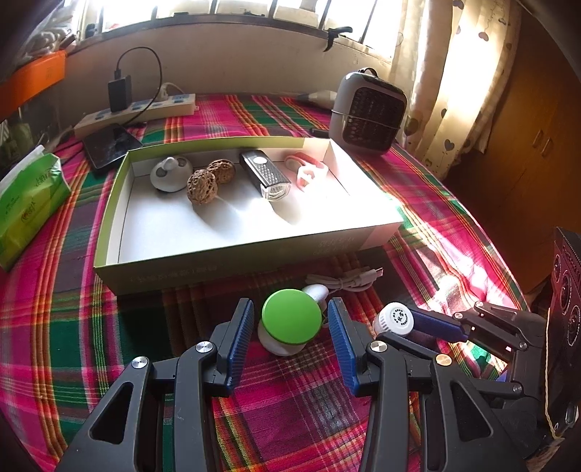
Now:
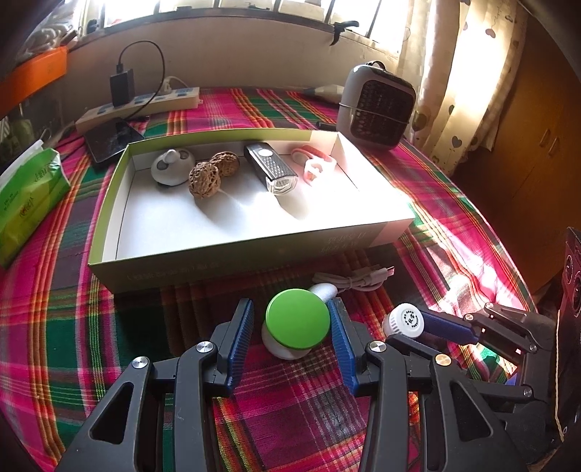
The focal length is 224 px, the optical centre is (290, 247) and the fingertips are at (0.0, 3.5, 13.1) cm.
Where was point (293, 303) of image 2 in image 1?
[287, 303]
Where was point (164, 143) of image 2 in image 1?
[162, 151]
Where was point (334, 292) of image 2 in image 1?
[326, 292]
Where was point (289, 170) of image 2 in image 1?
[282, 177]
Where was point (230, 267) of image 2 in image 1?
[227, 269]
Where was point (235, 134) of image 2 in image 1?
[231, 142]
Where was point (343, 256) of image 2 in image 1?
[334, 258]
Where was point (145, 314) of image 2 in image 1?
[147, 314]
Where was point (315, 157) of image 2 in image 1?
[307, 164]
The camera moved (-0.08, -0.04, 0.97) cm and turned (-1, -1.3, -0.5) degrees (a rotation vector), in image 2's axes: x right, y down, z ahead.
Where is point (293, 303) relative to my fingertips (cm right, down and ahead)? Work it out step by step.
Match in image 1: (287, 303)
Lens distortion: small
With the camera's turn undone = (287, 303) rotated by (1, 1.3, 0.5) degrees = (292, 299)
Disparity in y = 299 - 303 = -4 px, too small to triangulate
Estimated depth ≈ 11.2 cm
Right of the camera = (x - centre x) · depth / focal length = (293 - 290) · 11.2 / 224 = 0.1 cm
Down from the camera = (y - centre y) · depth / focal length = (303 - 247) · 11.2 / 224 = 2.8 cm
From the fingertips = (right, down, depth) - fingertips = (0.1, 2.8, 11.2) - (0.0, 3.5, 13.1) = (0.1, -0.7, -1.9) cm
Would the fingertips close on that exact spot? maybe
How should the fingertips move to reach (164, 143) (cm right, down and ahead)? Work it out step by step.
Match in image 1: (162, 151)
Lens distortion: too large to triangulate
Estimated depth ≈ 17.9 cm
Right of the camera ≈ -12.4 cm
Down from the camera ≈ -10.2 cm
From the fingertips = (right, down, depth) - fingertips = (-12.4, -10.2, 17.9) - (0.0, 3.5, 13.1) = (-12.4, -13.7, 4.8) cm
Would the fingertips close on that exact spot? no
